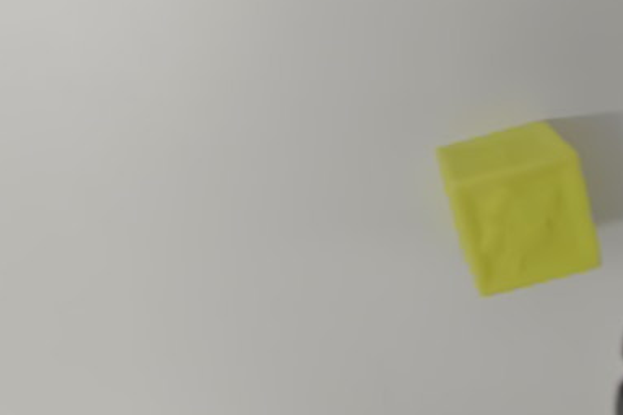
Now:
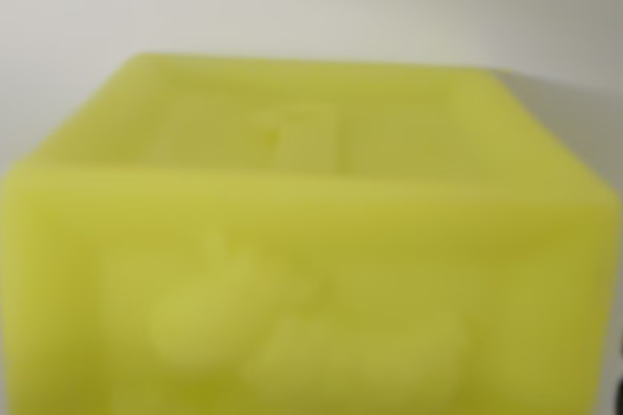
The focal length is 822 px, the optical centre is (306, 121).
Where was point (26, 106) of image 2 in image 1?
[410, 170]
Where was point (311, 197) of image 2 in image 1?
[511, 167]
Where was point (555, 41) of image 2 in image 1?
[558, 104]
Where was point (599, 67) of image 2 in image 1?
[574, 107]
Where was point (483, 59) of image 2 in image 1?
[539, 115]
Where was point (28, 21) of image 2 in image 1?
[406, 147]
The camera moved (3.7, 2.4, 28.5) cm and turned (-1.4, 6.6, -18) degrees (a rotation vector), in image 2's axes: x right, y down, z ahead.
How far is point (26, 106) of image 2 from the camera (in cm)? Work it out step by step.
Same point in image 1: (410, 170)
Lens distortion: small
Without the rotation = (410, 170) rotated by (1.4, -6.6, 18) degrees = (299, 165)
Shift in x = 299 - 26 = 273 px
Pixels from centre = 299 - 306 = -7 px
Depth = (focal length * move right - pixels from centre * move ahead) / shift = (822 * 3.7 - (-7) * 28.5) / 273 = (3041.4 - (-199.5)) / 273 = 3240.9 / 273 = 11.9 cm
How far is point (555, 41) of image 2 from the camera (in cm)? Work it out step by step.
Same point in image 1: (558, 104)
Lens distortion: small
Without the rotation = (558, 104) rotated by (1.4, -6.6, 18) degrees = (455, 147)
Shift in y = 147 - 41 = 106 px
Pixels from centre = 147 - 121 = 26 px
Depth = (focal length * move down - pixels from centre * move ahead) / shift = (822 * 2.4 - 26 * 28.5) / 106 = (1972.8 - 741) / 106 = 1231.8 / 106 = 11.6 cm
